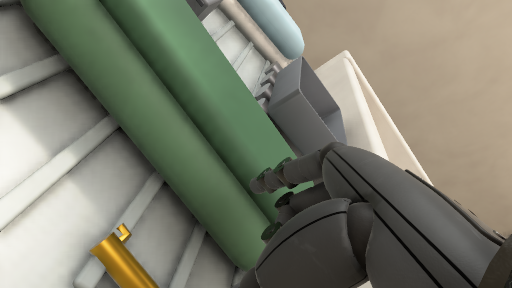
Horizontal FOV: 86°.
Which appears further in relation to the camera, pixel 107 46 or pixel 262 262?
pixel 107 46

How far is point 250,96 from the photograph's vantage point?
10.44 inches

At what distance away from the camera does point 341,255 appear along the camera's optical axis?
7.2cm

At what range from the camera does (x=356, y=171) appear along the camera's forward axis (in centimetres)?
9.1

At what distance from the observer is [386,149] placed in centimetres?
95.3

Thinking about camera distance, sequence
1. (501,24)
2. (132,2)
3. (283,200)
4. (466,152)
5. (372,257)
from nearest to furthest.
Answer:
1. (372,257)
2. (283,200)
3. (132,2)
4. (501,24)
5. (466,152)

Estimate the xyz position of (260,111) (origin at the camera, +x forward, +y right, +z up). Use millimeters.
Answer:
(267, 4, 31)

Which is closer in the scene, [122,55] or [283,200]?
[283,200]

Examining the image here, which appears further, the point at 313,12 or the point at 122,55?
the point at 313,12

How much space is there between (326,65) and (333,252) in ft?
2.840

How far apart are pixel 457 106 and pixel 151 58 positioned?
83.35 inches

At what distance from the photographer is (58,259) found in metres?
0.153

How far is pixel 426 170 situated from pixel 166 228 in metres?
2.322

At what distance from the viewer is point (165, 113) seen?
0.203 meters

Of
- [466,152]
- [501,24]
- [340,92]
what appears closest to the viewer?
[340,92]

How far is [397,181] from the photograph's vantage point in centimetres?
7.9

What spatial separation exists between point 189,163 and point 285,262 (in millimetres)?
142

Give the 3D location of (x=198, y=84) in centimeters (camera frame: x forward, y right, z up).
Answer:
(20.5, -4.3, 4.4)

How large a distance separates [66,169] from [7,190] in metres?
0.029

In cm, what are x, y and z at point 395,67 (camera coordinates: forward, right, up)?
(172.2, 86.9, 47.7)

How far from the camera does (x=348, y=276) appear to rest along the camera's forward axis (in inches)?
2.87

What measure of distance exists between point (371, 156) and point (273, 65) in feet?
1.552

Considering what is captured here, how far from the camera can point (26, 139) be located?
16.9 centimetres
